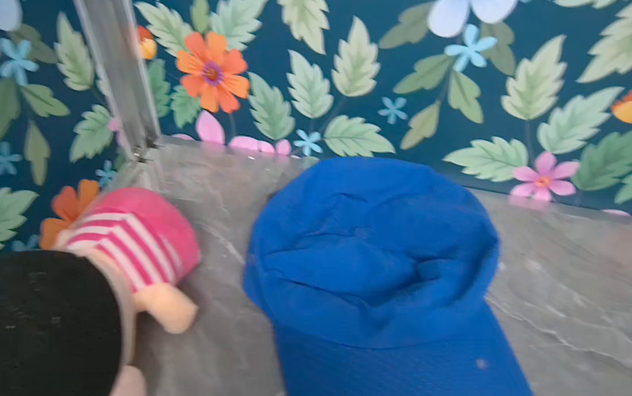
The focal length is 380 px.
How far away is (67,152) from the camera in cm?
40.9

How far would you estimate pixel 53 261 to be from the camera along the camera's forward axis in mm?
217

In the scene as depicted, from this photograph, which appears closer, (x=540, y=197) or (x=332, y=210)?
(x=332, y=210)

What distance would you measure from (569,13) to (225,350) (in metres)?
0.388

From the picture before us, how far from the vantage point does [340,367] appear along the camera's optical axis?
9.78 inches

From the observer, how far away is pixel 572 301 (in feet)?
1.090

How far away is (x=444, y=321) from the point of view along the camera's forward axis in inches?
10.43

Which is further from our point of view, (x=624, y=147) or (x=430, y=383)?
(x=624, y=147)

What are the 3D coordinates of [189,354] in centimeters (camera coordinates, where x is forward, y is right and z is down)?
(26.7, -9.3, 10.8)

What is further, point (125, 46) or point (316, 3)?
point (125, 46)

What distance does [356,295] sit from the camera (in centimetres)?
28.5

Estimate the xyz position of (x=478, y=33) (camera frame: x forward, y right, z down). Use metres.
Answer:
(0.379, 0.148, -0.141)

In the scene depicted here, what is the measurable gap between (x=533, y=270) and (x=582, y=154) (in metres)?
0.140

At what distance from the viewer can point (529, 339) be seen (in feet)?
0.991

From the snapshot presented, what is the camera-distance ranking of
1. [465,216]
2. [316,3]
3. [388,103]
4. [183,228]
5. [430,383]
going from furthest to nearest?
[388,103] > [316,3] > [465,216] > [183,228] > [430,383]

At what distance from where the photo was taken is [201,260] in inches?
13.26

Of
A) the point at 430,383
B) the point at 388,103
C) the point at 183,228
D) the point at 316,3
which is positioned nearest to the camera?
the point at 430,383

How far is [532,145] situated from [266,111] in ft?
0.957

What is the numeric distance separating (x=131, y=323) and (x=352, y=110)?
1.013 ft

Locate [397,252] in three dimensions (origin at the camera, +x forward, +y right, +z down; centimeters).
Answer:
(32.5, 6.6, 4.4)

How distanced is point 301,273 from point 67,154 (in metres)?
0.307

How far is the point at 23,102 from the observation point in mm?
354

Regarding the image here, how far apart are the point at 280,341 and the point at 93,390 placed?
0.404ft
